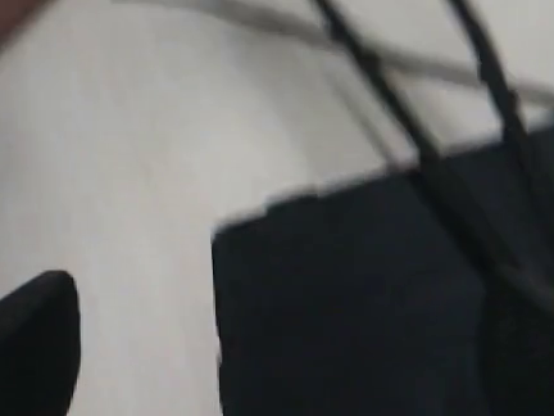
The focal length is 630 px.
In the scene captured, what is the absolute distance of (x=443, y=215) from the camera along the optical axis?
27.9 cm

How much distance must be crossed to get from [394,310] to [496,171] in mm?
75

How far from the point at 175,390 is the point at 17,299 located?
0.26 meters

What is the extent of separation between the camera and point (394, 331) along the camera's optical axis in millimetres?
268

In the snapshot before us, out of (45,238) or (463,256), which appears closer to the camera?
(463,256)

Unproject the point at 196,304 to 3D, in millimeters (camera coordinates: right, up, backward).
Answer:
(-46, -55, -363)

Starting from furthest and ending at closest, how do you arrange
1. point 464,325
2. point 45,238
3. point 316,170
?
point 45,238 > point 316,170 > point 464,325

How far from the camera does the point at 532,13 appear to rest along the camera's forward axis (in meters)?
0.35

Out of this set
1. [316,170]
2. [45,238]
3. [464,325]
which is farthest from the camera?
[45,238]

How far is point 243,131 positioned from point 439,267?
170mm

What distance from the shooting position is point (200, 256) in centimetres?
37.6

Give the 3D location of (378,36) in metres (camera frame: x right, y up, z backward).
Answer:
(0.062, 0.105, -0.383)

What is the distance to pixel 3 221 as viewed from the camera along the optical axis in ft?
1.49

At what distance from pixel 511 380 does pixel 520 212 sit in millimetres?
170

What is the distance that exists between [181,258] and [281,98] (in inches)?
4.60

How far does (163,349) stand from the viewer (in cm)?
36.1

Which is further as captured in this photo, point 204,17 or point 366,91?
point 204,17

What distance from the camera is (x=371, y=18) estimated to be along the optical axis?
0.39 m

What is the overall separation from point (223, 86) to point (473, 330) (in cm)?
23.6

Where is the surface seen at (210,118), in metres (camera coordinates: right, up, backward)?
(-0.043, 0.058, -0.410)

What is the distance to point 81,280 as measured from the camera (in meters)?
0.40

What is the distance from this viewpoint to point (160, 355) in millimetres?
360
